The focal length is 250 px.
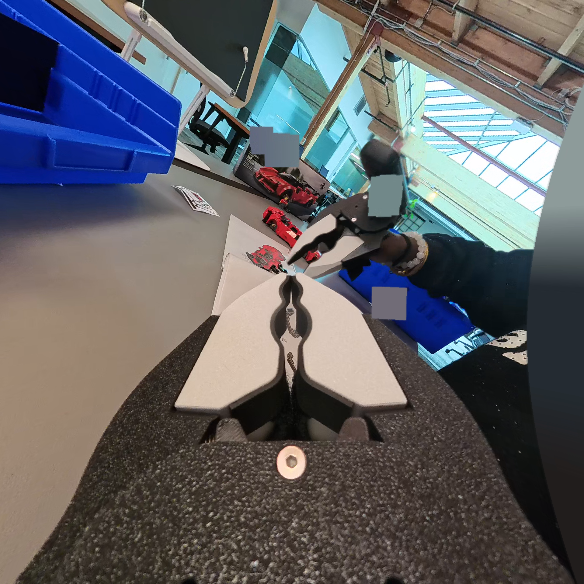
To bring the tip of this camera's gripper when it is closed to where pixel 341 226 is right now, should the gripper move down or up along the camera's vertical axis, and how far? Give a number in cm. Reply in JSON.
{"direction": "up", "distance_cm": 8.5}

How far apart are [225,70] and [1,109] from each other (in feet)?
1.284

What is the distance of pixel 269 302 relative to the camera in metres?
0.103

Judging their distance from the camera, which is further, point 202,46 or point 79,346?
point 202,46

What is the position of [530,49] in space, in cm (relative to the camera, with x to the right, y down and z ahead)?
(300.0, -305.4, 308.5)

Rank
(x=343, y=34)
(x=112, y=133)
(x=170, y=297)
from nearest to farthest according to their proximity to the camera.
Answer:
(x=170, y=297), (x=112, y=133), (x=343, y=34)

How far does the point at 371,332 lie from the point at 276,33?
21.945ft

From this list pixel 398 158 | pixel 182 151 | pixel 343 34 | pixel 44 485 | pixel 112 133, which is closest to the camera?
pixel 44 485

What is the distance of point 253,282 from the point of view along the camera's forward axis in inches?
10.22

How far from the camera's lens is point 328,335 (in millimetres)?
86

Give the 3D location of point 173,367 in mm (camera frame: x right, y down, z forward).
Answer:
(-36, 23, 75)

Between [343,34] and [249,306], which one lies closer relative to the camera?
[249,306]

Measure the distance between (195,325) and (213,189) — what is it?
0.392 meters

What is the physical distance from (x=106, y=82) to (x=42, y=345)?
302mm

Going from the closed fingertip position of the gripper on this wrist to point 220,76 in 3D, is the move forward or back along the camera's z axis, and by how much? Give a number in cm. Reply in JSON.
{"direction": "forward", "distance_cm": 34.6}

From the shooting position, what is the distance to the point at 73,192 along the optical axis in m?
0.225

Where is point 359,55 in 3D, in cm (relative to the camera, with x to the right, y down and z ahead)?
(110.1, -383.5, 396.8)

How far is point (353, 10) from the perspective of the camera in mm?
3932

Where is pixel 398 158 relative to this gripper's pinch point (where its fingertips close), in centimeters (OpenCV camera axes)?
(11.3, -13.2, 11.4)

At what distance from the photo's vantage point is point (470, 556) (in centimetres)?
3.8

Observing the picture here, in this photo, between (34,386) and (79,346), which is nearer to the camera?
(34,386)

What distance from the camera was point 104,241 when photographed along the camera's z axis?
0.201 m

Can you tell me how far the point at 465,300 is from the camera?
1.346ft

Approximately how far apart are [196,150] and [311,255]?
467 mm

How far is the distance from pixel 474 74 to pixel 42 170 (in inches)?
202.47

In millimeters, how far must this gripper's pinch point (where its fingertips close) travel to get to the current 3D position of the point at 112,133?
304

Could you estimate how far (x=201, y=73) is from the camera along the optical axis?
448 mm
